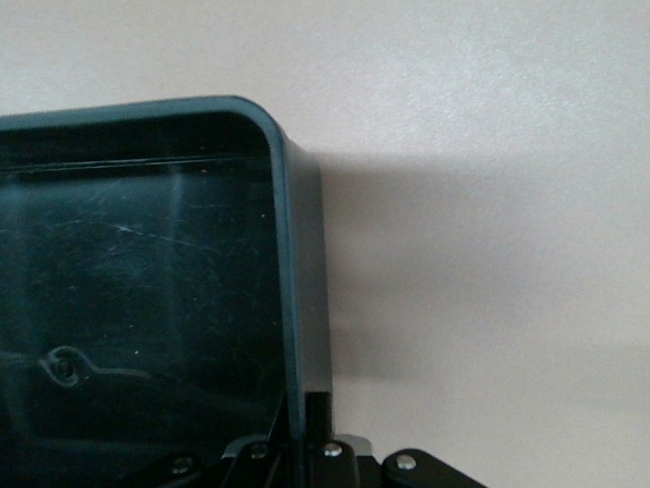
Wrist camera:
Checking: how far is the surface at (x=298, y=302) from my camera right now? 12.1 cm
What depth does the camera see the surface at (x=136, y=411) at? 21.5 cm
what is distance of the surface at (x=537, y=286) to the camera 20.2 cm
What distance is there between the surface at (x=537, y=286) and the surface at (x=298, y=302)? 13.4 cm
Determine whether the surface at (x=70, y=406) is located at a distance greater than 9 cm from the camera. True or false? True
